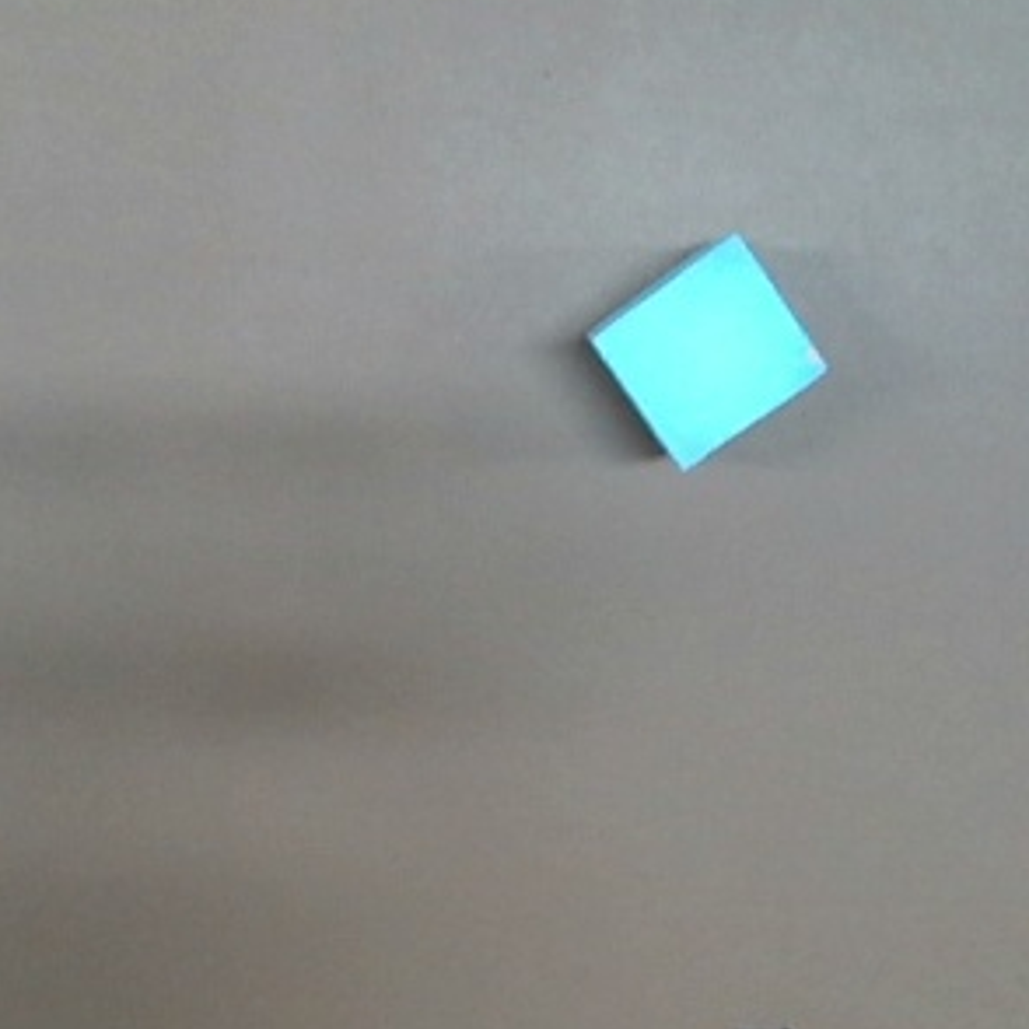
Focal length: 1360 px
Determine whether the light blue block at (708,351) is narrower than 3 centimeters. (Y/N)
N
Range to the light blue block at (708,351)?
Approximately 47.5 centimeters
